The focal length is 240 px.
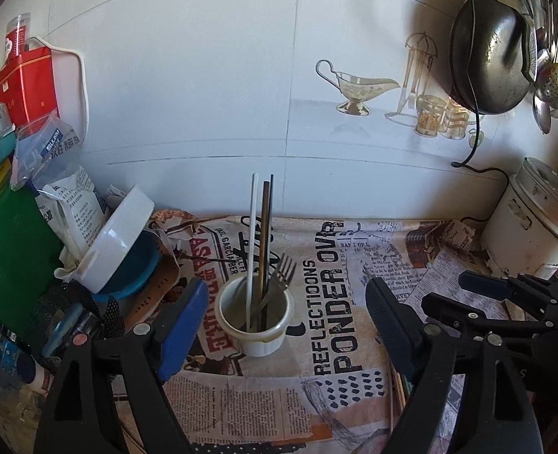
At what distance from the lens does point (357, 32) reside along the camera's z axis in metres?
0.23

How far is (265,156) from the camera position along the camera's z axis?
0.37 metres

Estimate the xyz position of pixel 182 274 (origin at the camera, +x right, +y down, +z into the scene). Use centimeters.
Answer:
(-17.3, 8.6, 39.9)

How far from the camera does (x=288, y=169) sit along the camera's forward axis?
1.273 feet

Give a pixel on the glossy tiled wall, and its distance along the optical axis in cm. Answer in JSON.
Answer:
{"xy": [209, 103], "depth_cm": 30.5}

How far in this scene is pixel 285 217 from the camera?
17.90 inches

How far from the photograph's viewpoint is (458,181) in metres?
0.41

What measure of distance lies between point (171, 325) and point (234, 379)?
0.26 meters

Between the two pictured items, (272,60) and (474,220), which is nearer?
(272,60)

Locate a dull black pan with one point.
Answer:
(485,57)

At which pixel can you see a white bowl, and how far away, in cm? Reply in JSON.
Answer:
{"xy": [114, 245], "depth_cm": 25.0}

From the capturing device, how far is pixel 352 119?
1.078 feet

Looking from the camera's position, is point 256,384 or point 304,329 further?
point 304,329

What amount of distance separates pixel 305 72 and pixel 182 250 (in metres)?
0.38

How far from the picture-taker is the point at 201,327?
1.082ft

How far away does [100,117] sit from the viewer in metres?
0.29

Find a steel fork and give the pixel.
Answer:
[281,278]

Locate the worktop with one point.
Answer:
[365, 317]

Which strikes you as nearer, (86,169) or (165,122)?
(165,122)

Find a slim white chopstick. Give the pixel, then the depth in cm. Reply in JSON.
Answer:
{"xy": [252, 236], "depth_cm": 28.8}

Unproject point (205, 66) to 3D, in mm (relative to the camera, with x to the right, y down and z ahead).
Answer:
(-104, -220, 265)

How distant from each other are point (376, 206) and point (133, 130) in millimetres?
469

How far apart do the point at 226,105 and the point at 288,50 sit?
12.0 centimetres
